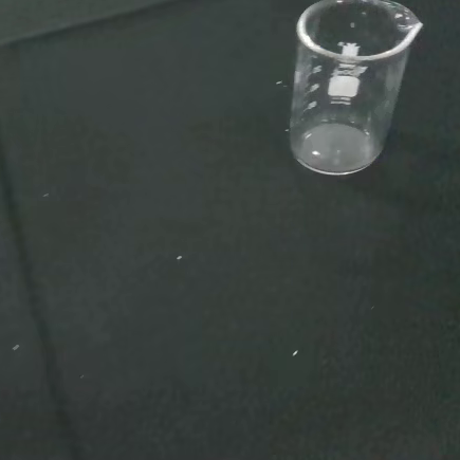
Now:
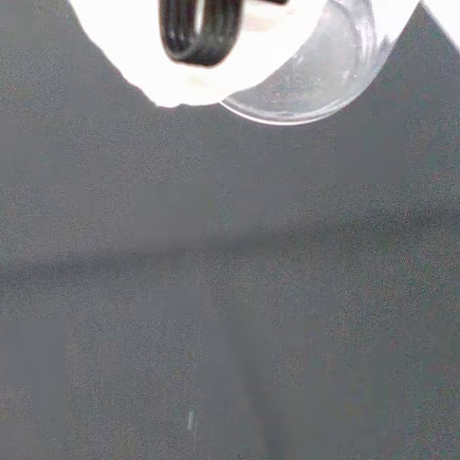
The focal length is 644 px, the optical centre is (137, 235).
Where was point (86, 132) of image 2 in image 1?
out of view
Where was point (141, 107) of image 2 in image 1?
out of view
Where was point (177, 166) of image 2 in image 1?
out of view
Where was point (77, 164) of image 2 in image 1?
out of view
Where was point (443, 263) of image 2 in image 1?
out of view
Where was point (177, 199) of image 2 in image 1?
out of view
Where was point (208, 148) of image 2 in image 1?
out of view
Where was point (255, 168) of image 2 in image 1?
out of view
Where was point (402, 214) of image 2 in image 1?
out of view
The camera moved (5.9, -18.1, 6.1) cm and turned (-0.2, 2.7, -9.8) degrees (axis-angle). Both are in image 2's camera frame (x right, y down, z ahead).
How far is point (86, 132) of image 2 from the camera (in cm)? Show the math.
Match in image 1: out of view, so can't triangulate
Depth by eye ≈ 49.3 cm
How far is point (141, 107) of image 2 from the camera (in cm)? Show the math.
Match in image 1: out of view, so can't triangulate
Depth by eye ≈ 51.4 cm
